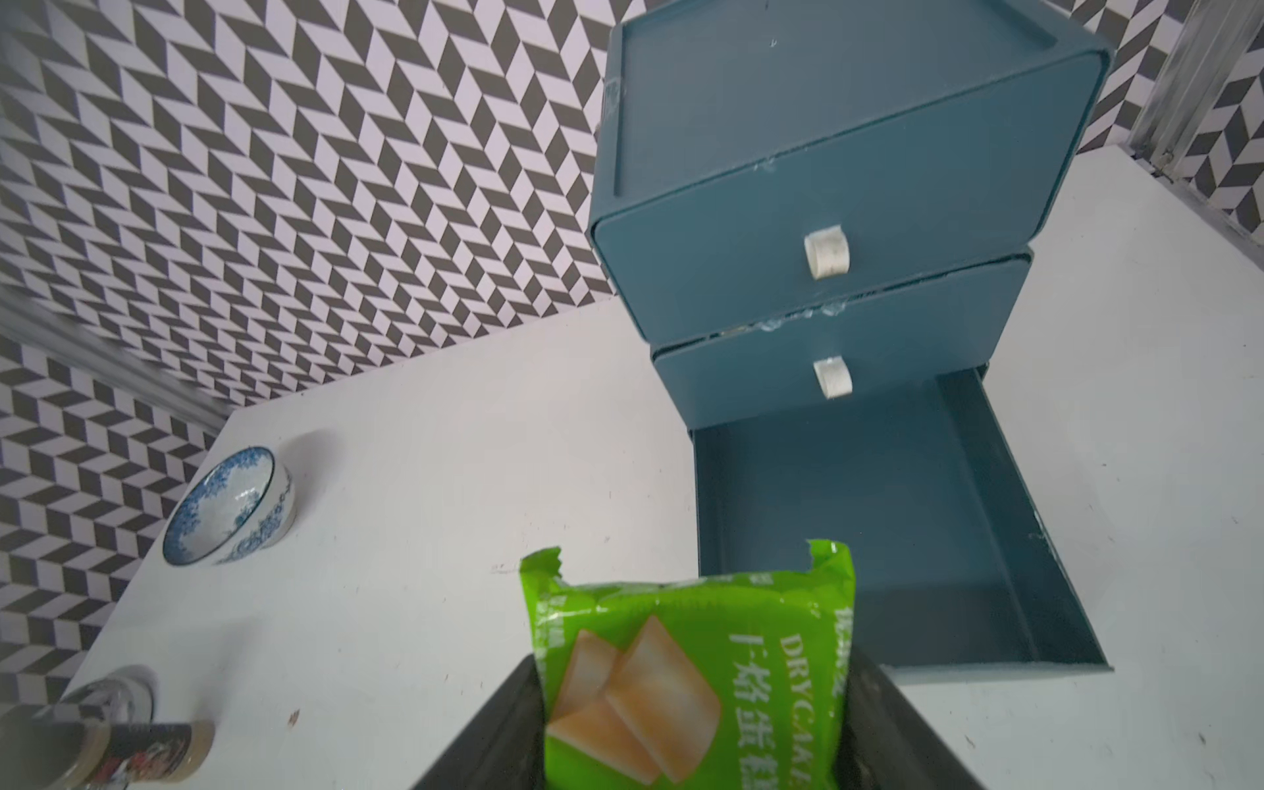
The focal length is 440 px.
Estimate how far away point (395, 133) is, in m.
0.384
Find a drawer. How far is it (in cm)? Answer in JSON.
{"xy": [919, 330], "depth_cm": 24.1}
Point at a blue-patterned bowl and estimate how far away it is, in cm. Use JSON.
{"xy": [217, 519], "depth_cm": 46.2}
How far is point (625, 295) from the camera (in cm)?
20.8
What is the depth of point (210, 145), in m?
0.384
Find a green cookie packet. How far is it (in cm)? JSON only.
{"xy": [695, 676], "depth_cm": 7.4}
